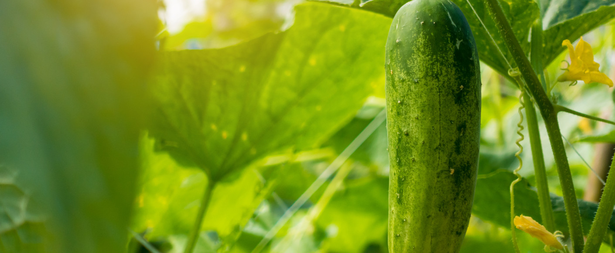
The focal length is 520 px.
Which of the point at (135, 72) or the flower petal at pixel (537, 230) is the shorter distance from the camera? Answer: point at (135, 72)
Which of the point at (67, 70) or the point at (420, 41) is the shorter distance from the camera? Answer: point at (67, 70)
Compute the depth of the point at (117, 6) in camera coordinates. Use cm. Answer: 14.3
What is the direct line distance between the flower petal at pixel (537, 230) and the point at (420, 41), in cm? Answer: 11.6
Calculate the distance from the point at (135, 72) to the point at (67, 70). Use cm. Answer: 1.7
